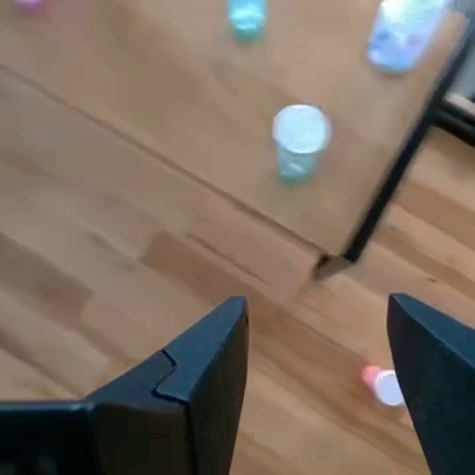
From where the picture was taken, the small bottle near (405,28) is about 9.6 inches away.
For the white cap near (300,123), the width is 1.1 inches.
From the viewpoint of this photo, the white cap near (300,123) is 8.6 inches away.
